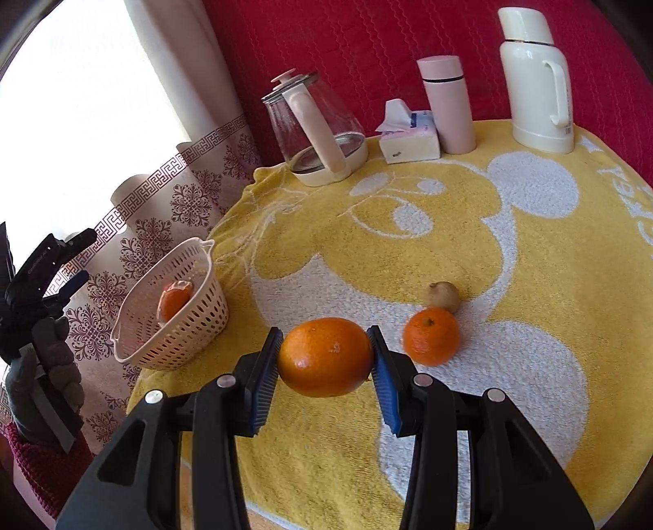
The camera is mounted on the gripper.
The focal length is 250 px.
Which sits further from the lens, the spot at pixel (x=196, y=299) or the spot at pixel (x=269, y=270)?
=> the spot at pixel (x=269, y=270)
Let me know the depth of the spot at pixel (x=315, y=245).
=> 11.8 inches
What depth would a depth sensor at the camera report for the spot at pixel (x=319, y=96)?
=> 13.3 inches
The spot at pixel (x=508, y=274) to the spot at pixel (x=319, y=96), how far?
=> 14.5 inches
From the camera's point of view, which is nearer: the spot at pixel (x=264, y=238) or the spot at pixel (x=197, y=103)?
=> the spot at pixel (x=264, y=238)
